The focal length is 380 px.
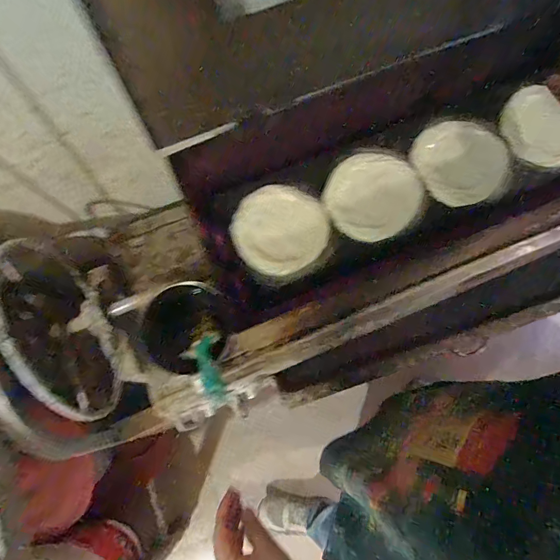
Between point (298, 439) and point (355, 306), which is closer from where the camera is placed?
point (355, 306)

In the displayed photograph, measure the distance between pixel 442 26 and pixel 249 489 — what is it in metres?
1.273

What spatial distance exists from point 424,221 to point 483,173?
4.60 inches

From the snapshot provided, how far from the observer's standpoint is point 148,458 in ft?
3.714

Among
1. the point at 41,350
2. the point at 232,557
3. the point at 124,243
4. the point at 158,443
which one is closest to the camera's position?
the point at 232,557

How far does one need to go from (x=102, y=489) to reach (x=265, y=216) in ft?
3.059

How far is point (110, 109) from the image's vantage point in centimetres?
53.8

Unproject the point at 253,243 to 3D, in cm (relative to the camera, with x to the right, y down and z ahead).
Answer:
(-3.8, -5.4, 55.3)

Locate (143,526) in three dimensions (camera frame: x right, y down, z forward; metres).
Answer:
(-0.377, 0.682, 1.051)

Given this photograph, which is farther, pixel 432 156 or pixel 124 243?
pixel 124 243

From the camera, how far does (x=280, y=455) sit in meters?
1.263

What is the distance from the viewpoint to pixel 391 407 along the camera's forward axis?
2.068 ft

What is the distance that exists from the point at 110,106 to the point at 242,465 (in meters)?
1.109

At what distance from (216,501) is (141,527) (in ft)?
0.736

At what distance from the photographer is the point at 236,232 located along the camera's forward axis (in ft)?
1.818

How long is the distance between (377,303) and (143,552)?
3.053ft

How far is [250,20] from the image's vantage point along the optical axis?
452mm

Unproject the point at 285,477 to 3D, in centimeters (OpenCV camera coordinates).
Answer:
(1.8, 64.7, 123.9)

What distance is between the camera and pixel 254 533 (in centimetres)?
39.2

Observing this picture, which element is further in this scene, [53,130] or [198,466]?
[198,466]

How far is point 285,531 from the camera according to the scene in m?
1.084

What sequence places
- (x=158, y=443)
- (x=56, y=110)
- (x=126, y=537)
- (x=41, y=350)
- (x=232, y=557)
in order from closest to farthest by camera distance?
(x=232, y=557) → (x=56, y=110) → (x=41, y=350) → (x=126, y=537) → (x=158, y=443)

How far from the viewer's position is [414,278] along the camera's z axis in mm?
660
